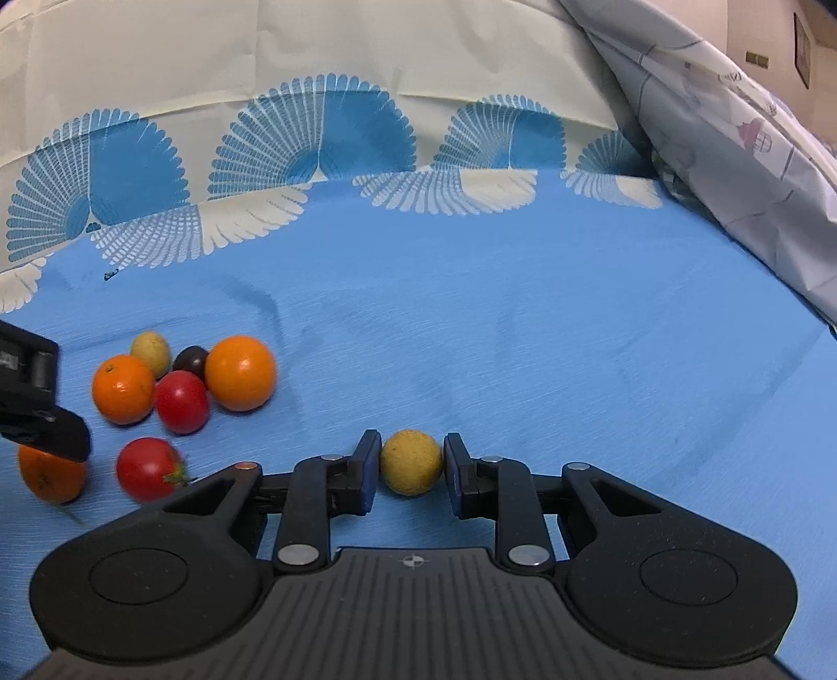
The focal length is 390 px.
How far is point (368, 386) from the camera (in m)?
0.198
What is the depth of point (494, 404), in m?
0.191
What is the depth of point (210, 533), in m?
0.058
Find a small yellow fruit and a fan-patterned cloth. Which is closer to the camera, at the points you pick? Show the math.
Small yellow fruit: at (410, 462), depth ~ 12.9 cm
Fan-patterned cloth: at (314, 79), depth ~ 38.4 cm
Depths: 12.9 < 38.4
Answer: small yellow fruit
